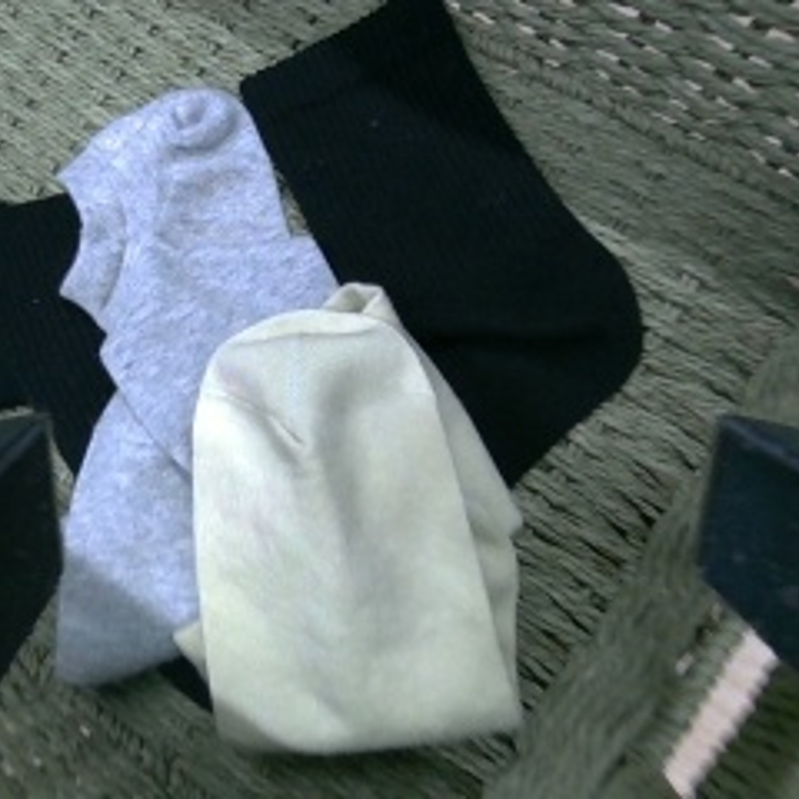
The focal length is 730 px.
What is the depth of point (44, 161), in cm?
25.9
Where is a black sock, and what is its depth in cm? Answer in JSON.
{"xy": [441, 221], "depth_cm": 22.9}
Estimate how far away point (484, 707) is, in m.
0.18
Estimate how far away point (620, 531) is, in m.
0.21
